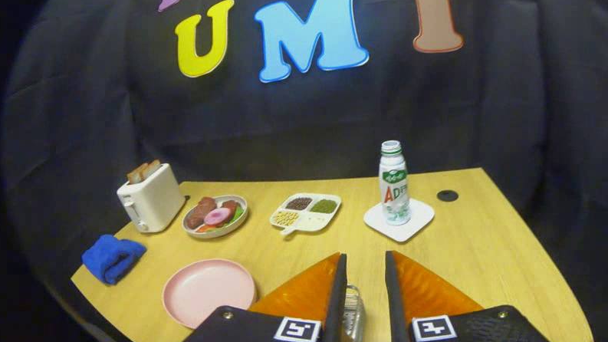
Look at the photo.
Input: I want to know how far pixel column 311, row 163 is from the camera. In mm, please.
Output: Roughly 795 millimeters from the viewpoint.
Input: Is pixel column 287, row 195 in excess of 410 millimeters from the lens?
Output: yes
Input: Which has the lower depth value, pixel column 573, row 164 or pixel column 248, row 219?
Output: Pixel column 573, row 164 sits closer.
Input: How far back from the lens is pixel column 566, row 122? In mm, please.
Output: About 337 millimeters from the camera.
